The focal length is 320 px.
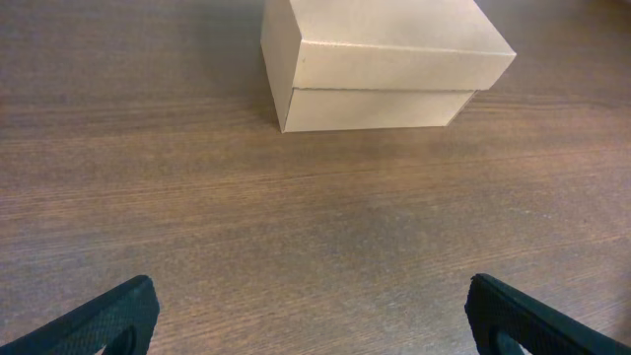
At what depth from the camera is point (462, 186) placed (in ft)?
1.05

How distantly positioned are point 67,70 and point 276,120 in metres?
0.19

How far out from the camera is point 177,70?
0.31 metres

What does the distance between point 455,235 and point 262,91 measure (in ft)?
0.76

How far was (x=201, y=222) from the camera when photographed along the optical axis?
0.781ft

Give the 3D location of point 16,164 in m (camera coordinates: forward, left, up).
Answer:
(0.228, 0.215, 0.010)

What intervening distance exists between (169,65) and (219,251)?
7.76 inches

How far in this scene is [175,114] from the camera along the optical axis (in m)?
0.28

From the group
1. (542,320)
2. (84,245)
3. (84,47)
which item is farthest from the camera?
(84,47)

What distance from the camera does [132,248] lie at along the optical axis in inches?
8.54

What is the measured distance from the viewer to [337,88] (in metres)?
0.26

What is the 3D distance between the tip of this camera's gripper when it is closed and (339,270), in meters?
0.15

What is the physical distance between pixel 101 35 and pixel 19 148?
14.0cm

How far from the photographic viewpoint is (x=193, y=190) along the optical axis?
249 mm

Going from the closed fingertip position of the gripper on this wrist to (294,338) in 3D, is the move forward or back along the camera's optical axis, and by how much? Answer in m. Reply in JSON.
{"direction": "forward", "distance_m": 0.117}

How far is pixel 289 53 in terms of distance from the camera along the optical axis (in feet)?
0.81

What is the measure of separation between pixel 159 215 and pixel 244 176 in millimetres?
71

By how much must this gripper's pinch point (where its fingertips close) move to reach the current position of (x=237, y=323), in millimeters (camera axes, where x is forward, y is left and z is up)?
(113, 50, -62)

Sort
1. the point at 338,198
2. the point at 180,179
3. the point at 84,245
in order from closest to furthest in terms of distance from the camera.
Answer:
1. the point at 84,245
2. the point at 180,179
3. the point at 338,198

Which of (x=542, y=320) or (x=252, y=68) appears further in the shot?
(x=252, y=68)

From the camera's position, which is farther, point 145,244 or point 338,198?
point 338,198

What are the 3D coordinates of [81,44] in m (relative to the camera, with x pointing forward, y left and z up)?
(0.300, 0.222, 0.126)

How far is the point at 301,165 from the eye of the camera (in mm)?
287

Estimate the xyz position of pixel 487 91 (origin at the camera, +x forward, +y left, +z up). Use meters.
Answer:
(0.421, -0.228, 0.115)

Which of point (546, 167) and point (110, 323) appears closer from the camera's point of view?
point (110, 323)

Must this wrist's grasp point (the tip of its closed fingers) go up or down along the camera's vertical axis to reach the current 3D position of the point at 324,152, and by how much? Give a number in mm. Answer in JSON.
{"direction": "up", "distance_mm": 58}

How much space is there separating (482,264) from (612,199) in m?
0.22
